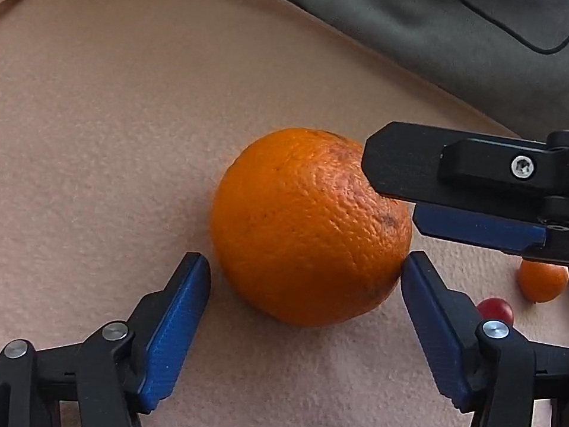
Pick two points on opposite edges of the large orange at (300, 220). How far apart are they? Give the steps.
Physical size: about 6.7 cm
Endpoints: (245, 148), (369, 311)
Size in the image = sqrt((369 - 245)^2 + (311 - 148)^2) = 205 px
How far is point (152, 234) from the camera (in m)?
0.118
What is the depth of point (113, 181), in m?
0.122
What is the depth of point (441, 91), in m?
0.288
